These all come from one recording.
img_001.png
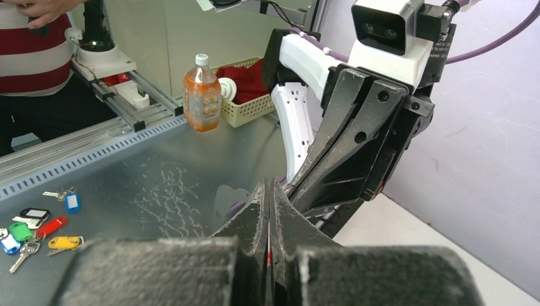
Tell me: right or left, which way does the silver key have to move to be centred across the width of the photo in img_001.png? right
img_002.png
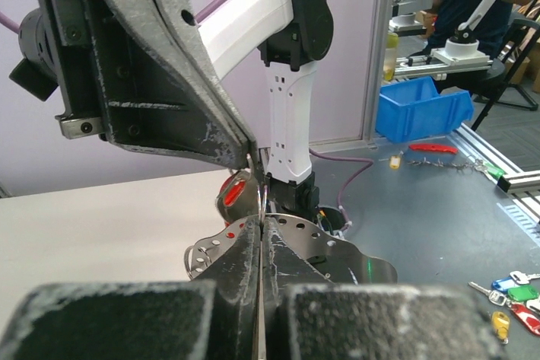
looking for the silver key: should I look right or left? right
